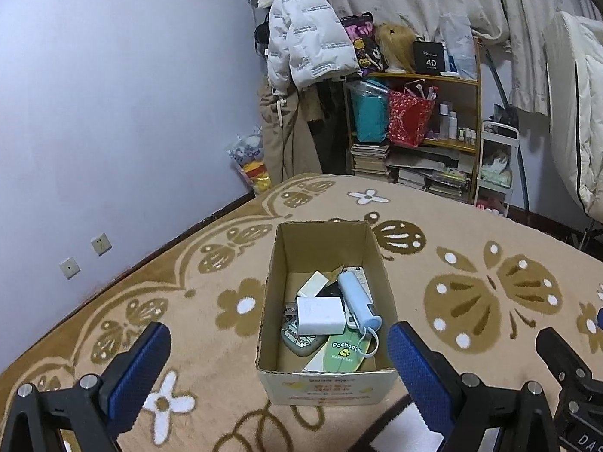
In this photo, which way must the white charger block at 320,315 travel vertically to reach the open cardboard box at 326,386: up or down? down
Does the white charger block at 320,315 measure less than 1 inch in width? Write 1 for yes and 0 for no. 0
